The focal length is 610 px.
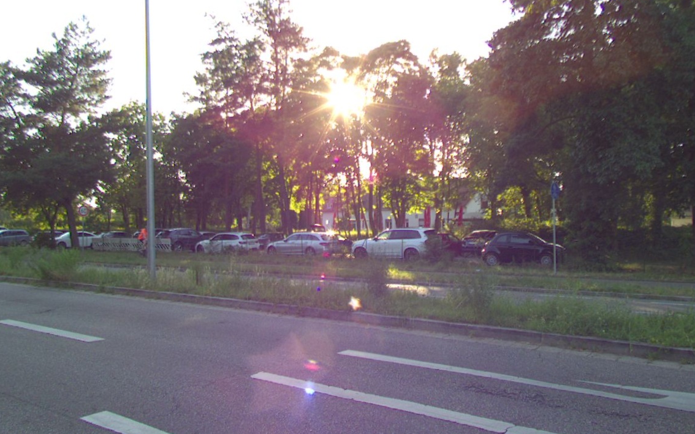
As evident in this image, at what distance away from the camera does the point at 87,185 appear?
3964cm

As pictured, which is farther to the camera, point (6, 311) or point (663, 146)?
point (663, 146)

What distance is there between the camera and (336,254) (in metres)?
31.0

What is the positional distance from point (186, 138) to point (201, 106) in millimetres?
3468

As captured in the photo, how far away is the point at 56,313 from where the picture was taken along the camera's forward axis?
1063cm

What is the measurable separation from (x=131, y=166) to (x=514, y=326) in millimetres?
63033

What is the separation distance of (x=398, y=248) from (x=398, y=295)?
2027 centimetres

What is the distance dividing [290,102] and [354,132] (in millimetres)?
5448

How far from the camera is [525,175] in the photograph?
24.9 meters

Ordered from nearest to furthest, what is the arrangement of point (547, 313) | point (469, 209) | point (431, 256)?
point (547, 313) → point (431, 256) → point (469, 209)

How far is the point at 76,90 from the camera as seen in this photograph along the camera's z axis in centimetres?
3734

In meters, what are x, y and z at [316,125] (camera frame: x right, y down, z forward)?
(-2.25, -6.41, 43.84)

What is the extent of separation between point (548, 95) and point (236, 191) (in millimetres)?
35772

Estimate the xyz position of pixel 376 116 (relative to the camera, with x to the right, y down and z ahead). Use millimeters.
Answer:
(2105, -7169, 45139)

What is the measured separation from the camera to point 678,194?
25.2 meters

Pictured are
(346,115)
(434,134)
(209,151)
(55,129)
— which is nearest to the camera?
(55,129)

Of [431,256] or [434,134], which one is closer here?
[431,256]

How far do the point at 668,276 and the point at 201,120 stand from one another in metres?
43.0

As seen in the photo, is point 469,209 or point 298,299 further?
point 469,209

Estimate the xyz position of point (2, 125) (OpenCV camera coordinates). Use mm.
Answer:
(-21096, -5431, 36499)

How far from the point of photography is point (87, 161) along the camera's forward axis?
44.2 meters

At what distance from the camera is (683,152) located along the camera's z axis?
21.6 metres

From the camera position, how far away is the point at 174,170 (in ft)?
192
